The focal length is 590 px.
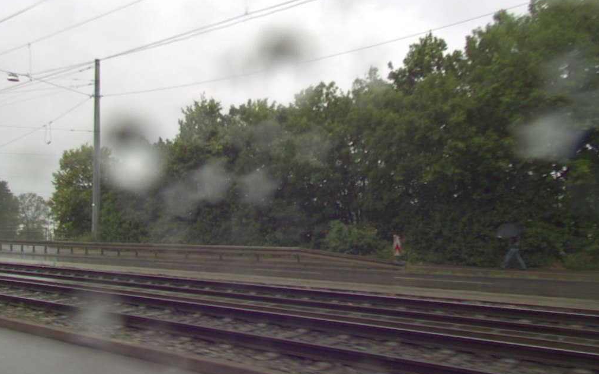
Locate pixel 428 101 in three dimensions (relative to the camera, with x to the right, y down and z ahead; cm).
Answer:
(524, -342, 2535)

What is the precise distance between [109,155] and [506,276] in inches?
1329

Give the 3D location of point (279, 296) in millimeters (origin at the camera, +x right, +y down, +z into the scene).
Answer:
(-350, 1841, 10120)

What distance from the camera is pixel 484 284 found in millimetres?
23447

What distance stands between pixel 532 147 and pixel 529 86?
2463mm

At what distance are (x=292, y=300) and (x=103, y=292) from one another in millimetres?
3547

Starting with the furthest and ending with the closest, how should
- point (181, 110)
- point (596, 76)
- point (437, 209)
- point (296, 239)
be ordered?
1. point (181, 110)
2. point (296, 239)
3. point (437, 209)
4. point (596, 76)

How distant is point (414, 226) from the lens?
25751 millimetres

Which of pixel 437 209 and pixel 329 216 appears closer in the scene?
pixel 437 209

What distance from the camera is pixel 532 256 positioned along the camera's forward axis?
75.6ft

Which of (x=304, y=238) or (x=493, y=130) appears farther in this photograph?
(x=304, y=238)

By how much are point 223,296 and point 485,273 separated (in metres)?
12.3

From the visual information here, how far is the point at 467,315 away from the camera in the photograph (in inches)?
328

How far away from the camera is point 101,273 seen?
612 inches

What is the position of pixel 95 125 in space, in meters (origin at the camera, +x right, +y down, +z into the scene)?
(-13.40, -3.94, 37.69)

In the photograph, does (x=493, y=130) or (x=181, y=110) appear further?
(x=181, y=110)

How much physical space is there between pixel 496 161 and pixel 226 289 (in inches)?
550

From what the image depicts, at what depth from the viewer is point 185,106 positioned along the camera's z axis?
35.2 meters

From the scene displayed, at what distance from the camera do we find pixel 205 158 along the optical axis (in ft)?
108

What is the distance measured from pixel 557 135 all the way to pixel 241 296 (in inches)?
613

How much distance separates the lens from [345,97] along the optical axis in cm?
3175

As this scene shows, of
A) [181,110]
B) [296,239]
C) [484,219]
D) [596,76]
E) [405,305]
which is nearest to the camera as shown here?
[405,305]

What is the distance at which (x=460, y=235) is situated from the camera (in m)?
24.3
